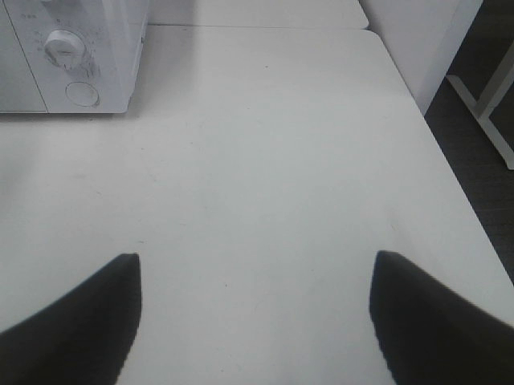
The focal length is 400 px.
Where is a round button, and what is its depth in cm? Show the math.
Pixel: (81, 92)
Endpoints: (66, 94), (98, 94)
Span in the image = 98 − 66 = 32 px
Physical span ≈ 3.7 cm
Distance from the camera = focal length × physical span / span in the image = 400 × 3.7 / 32 = 46.2 cm
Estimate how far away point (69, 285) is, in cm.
36.9
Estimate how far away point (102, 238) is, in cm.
40.3
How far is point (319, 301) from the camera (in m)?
0.375
